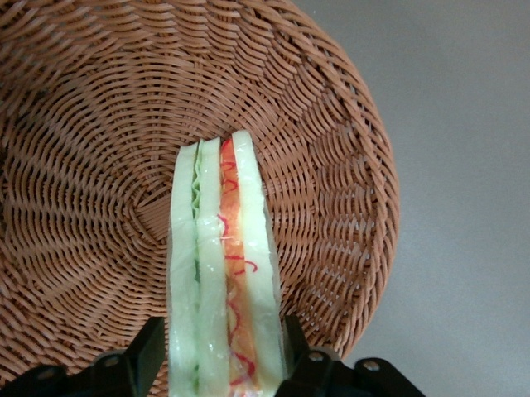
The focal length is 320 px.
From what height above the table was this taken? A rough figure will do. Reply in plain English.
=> The camera is 24 cm above the table.
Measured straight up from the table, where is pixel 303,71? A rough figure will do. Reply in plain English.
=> Measured up from the table, pixel 303,71 is at 5 cm.
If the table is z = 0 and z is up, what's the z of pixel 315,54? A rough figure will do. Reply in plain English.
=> Measured up from the table, pixel 315,54 is at 6 cm.
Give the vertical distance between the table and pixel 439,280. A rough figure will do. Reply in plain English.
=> Relative to the table, the height of pixel 439,280 is 0 cm.
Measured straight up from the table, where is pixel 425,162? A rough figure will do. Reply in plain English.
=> Pixel 425,162 is 0 cm above the table.
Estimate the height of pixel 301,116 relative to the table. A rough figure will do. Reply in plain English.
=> Relative to the table, the height of pixel 301,116 is 2 cm.
